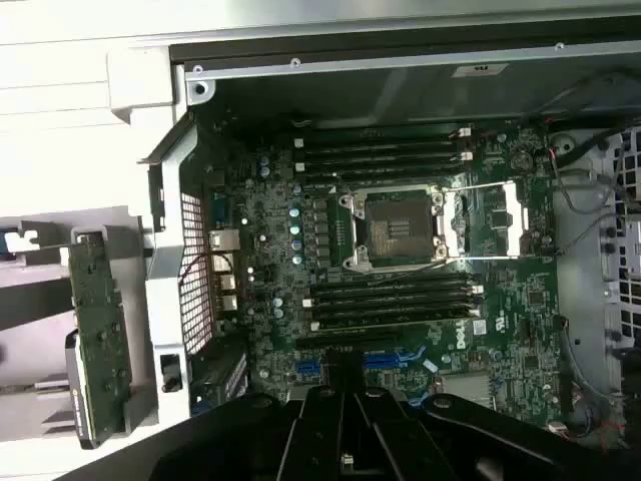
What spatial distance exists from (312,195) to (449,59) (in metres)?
0.174

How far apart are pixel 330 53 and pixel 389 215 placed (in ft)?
0.578

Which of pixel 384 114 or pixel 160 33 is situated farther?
pixel 160 33

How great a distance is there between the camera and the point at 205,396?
0.242 metres

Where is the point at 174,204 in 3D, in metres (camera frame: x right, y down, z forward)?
(-0.080, -0.022, 0.217)

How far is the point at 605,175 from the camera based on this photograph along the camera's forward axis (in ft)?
1.203

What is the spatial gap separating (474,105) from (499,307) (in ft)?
0.585

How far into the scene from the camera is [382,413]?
3.80 inches

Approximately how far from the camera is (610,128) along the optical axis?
0.367m

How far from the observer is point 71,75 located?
36.4 centimetres

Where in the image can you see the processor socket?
[401,226]

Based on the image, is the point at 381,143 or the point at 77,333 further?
the point at 381,143

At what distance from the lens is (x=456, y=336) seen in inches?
14.08

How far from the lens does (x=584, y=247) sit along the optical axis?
370mm

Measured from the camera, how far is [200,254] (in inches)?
11.81

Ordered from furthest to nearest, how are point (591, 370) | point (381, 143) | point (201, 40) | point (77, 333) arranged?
point (591, 370) > point (381, 143) > point (77, 333) > point (201, 40)

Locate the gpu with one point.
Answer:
(96, 331)

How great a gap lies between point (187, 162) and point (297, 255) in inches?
5.74

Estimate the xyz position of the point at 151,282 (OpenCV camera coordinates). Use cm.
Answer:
(-8.6, 1.9, 20.2)
